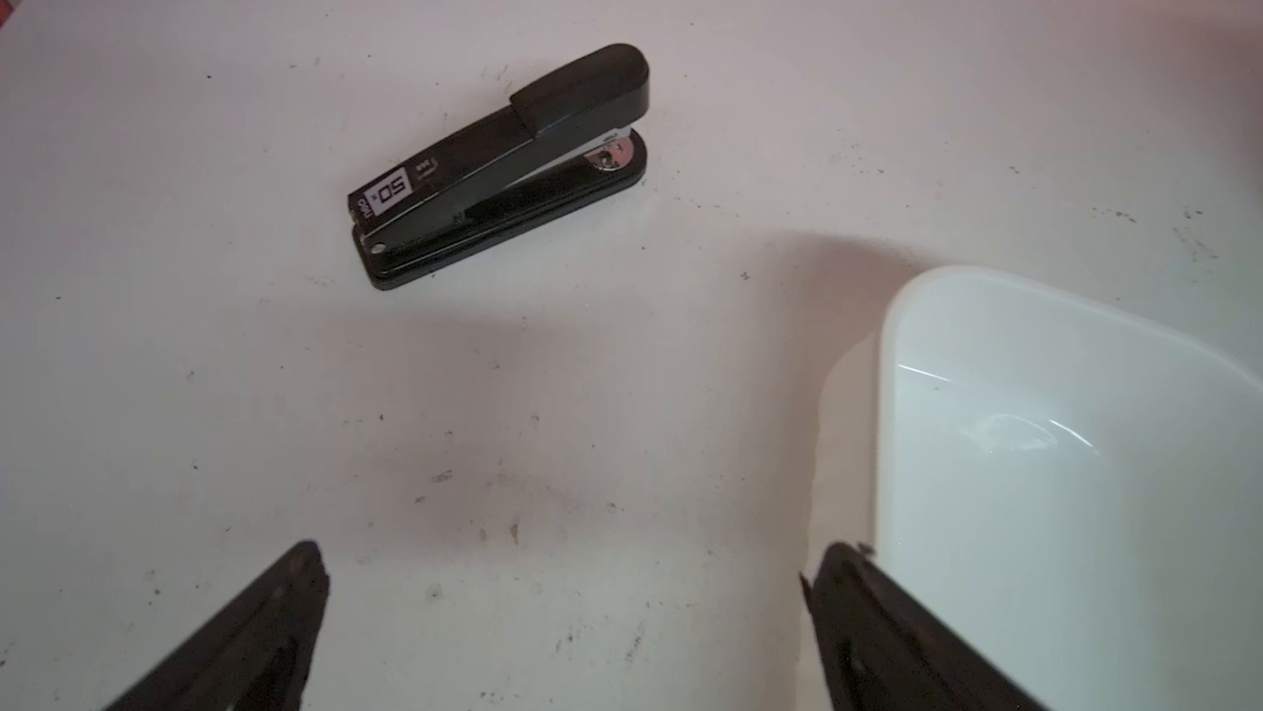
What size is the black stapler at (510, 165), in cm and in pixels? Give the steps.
Actual span: about 14.3 cm
Opposite edges: (354, 238), (647, 102)
Span in the image = sqrt((647 - 354)^2 + (238 - 102)^2) = 323 px
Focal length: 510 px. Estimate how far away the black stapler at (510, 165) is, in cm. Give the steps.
Depth = focal length * actual span / span in the image = 510 * 14.3 / 323 = 22.6 cm
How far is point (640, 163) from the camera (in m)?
0.275
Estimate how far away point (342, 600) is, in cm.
18.5
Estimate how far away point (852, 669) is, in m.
0.083
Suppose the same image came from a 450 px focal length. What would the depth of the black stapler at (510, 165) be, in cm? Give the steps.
Depth = focal length * actual span / span in the image = 450 * 14.3 / 323 = 19.9 cm
